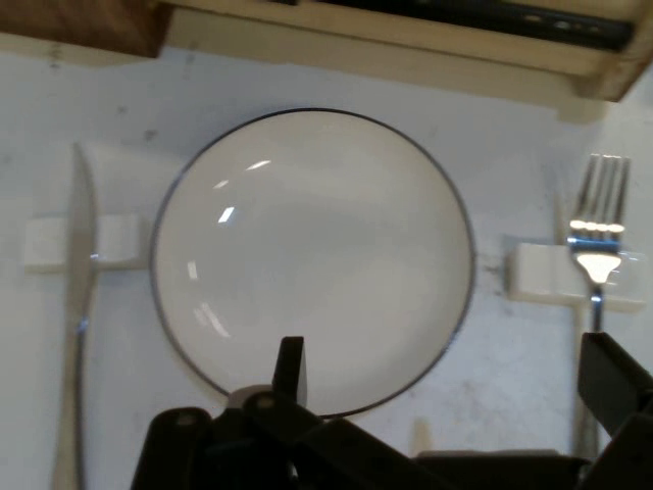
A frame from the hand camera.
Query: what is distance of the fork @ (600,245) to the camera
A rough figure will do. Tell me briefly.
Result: The fork @ (600,245) is at a depth of 0.36 metres.
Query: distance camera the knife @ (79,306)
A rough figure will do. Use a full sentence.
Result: Along the camera's viewing axis, the knife @ (79,306) is 0.38 metres out.
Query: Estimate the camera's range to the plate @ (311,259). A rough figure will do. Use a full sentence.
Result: The camera's distance to the plate @ (311,259) comes out to 0.38 metres.
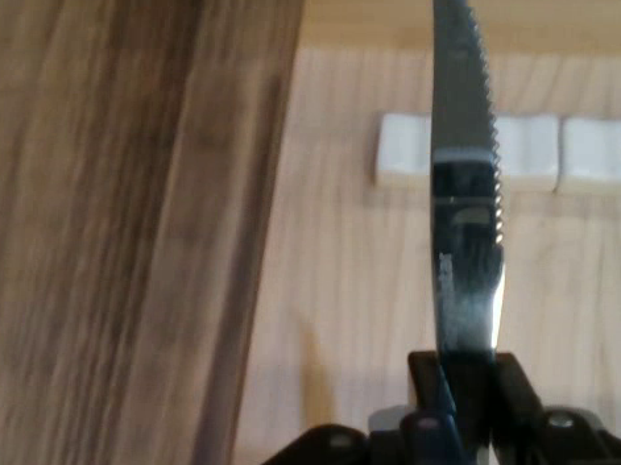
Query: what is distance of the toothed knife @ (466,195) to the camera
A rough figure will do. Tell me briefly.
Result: The toothed knife @ (466,195) is at a depth of 0.17 metres.
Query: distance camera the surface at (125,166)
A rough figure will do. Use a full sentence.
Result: Along the camera's viewing axis, the surface at (125,166) is 0.39 metres out.
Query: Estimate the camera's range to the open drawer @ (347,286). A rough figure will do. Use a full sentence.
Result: The camera's distance to the open drawer @ (347,286) comes out to 0.47 metres.
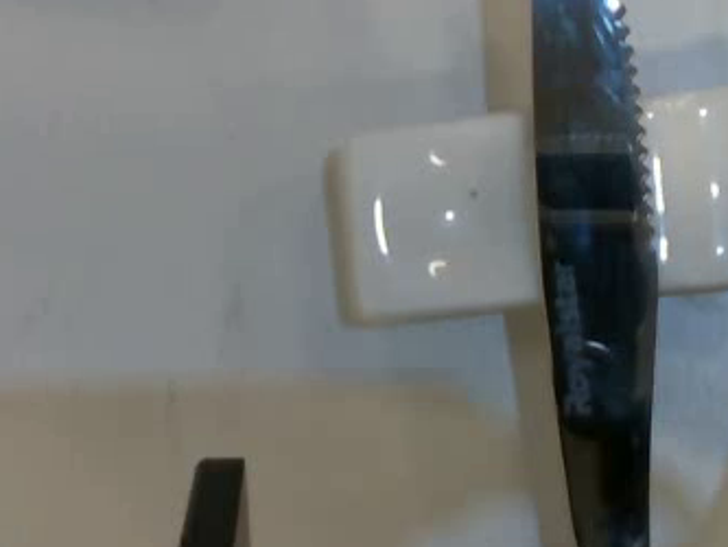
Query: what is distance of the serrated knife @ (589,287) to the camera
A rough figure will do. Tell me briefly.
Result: The serrated knife @ (589,287) is at a depth of 0.20 metres.
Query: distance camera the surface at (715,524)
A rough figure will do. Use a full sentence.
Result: Along the camera's viewing axis, the surface at (715,524) is 0.22 metres out.
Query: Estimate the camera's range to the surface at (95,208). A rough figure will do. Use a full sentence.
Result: The camera's distance to the surface at (95,208) comes out to 0.23 metres.
